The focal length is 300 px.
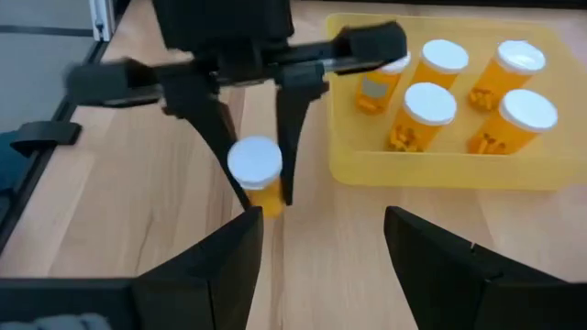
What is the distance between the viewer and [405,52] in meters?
0.164

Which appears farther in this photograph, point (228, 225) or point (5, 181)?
point (5, 181)

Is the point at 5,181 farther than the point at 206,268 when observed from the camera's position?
Yes

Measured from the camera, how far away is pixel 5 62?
151.2 cm

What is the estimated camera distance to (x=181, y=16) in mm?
109

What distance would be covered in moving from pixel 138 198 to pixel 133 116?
102mm

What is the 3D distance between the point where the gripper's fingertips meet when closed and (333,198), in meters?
0.173

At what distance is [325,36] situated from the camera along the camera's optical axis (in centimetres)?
40.6

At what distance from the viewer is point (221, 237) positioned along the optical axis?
0.256 feet

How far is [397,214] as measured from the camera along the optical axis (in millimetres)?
96

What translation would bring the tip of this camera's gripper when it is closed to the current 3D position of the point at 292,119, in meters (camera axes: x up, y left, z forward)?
(0.046, 0.012, 0.066)

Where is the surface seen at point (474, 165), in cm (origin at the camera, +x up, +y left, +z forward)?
(0.1, -15.0, 24.6)

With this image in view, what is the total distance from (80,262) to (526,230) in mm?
391

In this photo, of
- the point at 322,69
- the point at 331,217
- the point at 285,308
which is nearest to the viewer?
the point at 322,69

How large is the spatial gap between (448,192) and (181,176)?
26.0 cm

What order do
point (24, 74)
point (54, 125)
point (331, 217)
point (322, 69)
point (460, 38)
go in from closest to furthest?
point (322, 69) < point (331, 217) < point (54, 125) < point (460, 38) < point (24, 74)

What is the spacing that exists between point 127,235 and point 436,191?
0.937ft

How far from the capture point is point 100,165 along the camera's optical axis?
289 millimetres

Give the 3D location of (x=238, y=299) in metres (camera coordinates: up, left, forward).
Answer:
(-0.034, 0.014, 0.076)

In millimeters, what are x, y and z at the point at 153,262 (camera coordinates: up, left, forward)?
(-79, 117, 244)

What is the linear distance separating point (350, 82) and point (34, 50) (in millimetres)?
1968

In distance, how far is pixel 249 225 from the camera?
88mm

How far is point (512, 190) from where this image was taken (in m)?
0.291

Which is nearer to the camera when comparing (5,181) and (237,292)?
(237,292)

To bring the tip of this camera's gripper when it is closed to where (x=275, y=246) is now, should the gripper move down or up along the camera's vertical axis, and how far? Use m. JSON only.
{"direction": "down", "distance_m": 0.050}

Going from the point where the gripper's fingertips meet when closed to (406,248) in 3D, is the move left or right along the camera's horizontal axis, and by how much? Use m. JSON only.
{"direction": "right", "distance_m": 0.023}

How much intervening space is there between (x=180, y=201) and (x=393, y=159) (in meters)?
0.192
